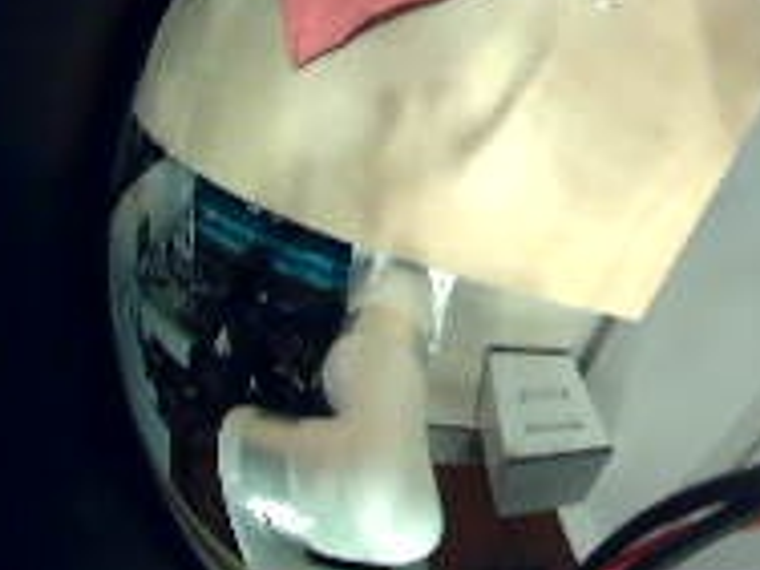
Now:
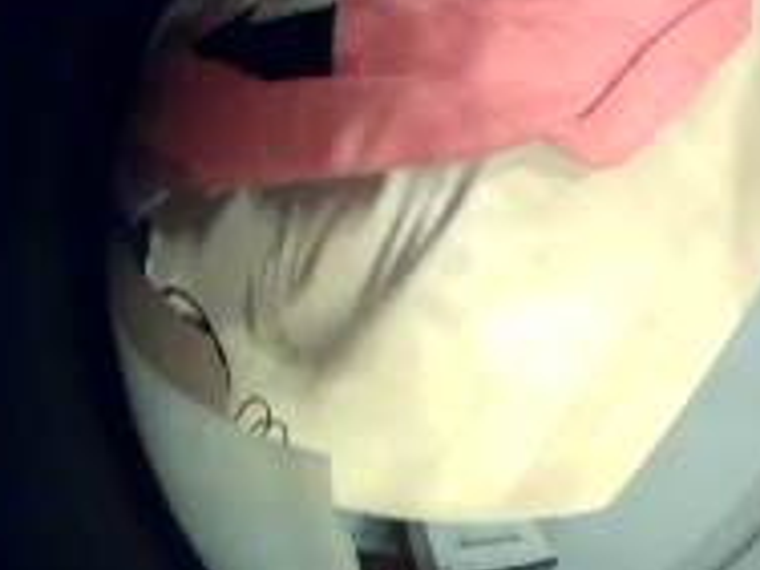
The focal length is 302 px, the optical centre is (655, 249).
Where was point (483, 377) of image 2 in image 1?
[548, 152]
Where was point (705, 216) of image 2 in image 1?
[684, 61]
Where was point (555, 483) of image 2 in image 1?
[597, 267]
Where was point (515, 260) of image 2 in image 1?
[565, 78]
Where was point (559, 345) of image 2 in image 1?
[593, 136]
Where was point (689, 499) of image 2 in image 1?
[731, 374]
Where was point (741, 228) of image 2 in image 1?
[719, 73]
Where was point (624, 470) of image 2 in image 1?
[653, 277]
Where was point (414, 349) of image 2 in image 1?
[510, 128]
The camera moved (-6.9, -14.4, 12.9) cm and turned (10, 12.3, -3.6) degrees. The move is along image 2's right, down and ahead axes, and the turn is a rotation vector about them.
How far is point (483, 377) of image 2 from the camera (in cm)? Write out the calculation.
Match in image 1: (548, 152)
Lens distortion: too large to triangulate
Depth by eye ≈ 16.8 cm
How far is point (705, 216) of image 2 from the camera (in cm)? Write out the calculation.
Match in image 1: (684, 61)
Lens distortion: too large to triangulate
Depth by eye ≈ 24.8 cm
